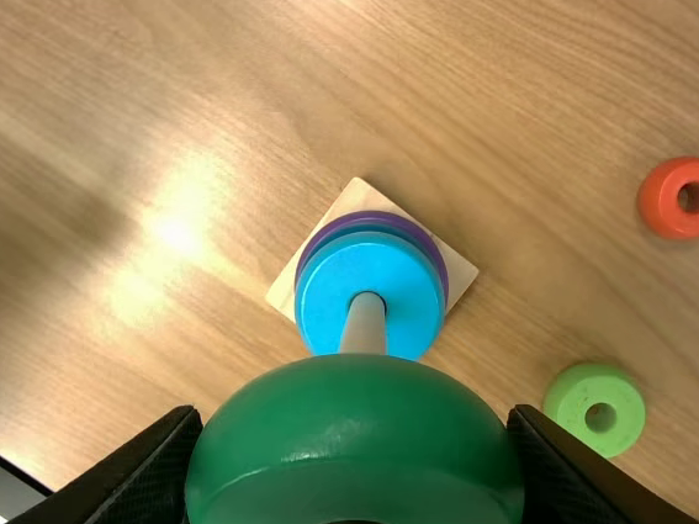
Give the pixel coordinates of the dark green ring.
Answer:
(347,391)

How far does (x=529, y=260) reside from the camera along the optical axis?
27.0cm

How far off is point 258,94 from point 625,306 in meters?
0.240

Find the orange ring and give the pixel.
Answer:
(662,212)

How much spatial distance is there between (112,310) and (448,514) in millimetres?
262

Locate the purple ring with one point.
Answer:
(433, 254)

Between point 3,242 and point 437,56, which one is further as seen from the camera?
point 3,242

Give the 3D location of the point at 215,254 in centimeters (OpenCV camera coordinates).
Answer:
(-7.8, -0.4, 27.8)

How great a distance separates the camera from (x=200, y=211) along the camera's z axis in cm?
27.6

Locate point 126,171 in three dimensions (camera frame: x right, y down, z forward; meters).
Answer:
(-0.129, -0.052, 0.275)

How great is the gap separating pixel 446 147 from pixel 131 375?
229 millimetres

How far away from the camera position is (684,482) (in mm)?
281

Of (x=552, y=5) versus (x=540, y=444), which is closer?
(x=540, y=444)

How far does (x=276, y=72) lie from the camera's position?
0.869 ft

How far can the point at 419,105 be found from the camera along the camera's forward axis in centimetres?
26.3

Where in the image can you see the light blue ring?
(334, 282)

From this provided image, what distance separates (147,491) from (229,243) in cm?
21.3

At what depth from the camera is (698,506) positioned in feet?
0.926

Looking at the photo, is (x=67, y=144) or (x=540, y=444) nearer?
(x=540, y=444)

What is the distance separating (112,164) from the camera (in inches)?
10.82

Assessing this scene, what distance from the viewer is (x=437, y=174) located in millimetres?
267
